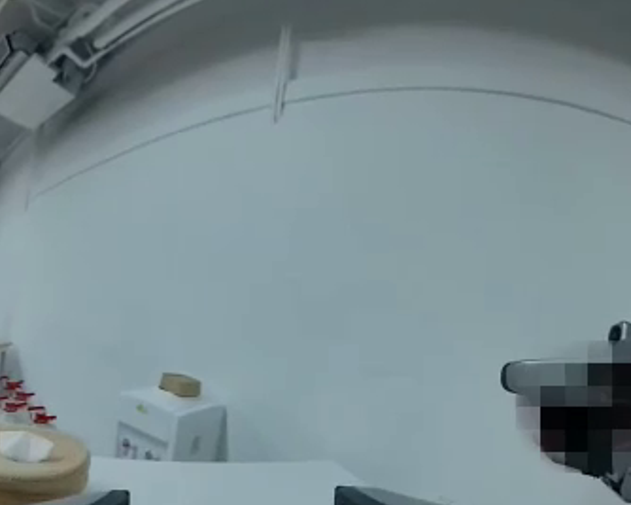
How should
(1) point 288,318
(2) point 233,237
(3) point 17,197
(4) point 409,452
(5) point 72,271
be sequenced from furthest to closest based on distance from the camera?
(3) point 17,197, (5) point 72,271, (2) point 233,237, (1) point 288,318, (4) point 409,452

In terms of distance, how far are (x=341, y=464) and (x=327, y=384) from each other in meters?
0.277

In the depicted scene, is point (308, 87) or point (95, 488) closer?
point (95, 488)

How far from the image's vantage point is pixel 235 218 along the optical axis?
1.235 m

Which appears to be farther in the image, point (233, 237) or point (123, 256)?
point (123, 256)

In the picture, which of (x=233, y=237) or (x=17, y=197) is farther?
(x=17, y=197)

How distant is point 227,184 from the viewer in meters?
1.314

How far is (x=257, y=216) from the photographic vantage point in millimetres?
1204

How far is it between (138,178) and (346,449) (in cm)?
177.0

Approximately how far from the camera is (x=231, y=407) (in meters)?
0.944

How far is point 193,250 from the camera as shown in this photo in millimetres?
1242

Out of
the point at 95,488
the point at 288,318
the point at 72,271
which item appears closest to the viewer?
the point at 95,488

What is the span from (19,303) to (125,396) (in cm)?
218.8

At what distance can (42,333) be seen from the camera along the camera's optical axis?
1.452 meters

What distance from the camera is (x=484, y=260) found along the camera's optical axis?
0.932 meters

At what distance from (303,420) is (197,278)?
74.7 cm

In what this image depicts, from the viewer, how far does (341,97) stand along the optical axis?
4.296 feet

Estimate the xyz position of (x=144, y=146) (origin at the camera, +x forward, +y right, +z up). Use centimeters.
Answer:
(164.0, -101.3, 73.2)

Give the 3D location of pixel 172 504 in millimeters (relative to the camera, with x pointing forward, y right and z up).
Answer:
(347, -249, -462)

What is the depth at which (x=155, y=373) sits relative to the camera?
42.48 inches

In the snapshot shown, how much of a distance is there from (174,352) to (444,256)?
3.678 ft

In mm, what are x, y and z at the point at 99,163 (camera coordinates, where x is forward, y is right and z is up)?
(1793, -1514, 770)

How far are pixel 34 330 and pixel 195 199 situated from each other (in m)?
1.765
